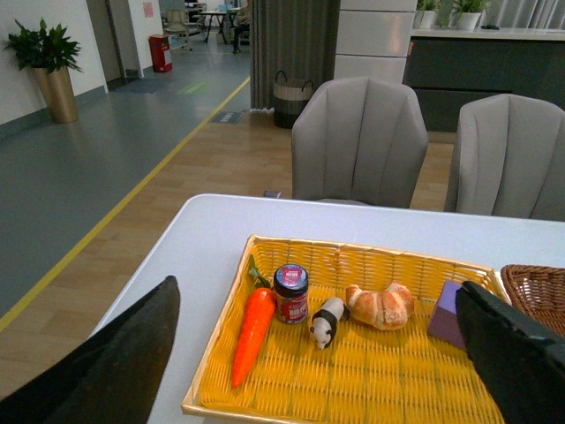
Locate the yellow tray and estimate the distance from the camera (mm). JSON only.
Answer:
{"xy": [265, 402], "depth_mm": 407}

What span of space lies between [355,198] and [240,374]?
787mm

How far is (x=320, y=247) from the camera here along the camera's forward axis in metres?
0.561

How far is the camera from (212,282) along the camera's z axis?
0.602 meters

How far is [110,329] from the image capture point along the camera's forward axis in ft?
0.250

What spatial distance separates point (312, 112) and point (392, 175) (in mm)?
295

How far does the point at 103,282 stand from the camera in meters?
1.652

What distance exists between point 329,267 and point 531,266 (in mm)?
309

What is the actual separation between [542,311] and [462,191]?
517 mm

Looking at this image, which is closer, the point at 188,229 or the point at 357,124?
the point at 188,229

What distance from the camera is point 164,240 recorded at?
0.709 metres

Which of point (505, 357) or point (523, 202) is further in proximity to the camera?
point (523, 202)

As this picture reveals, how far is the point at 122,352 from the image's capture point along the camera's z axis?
0.233 feet

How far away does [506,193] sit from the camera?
1.011 metres

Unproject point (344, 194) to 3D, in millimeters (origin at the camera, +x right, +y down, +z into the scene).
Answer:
(200, -69, 1118)

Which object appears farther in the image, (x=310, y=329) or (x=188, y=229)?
(x=188, y=229)

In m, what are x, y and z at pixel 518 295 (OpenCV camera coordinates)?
(0.326, 0.108, 0.480)

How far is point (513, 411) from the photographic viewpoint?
0.079 meters
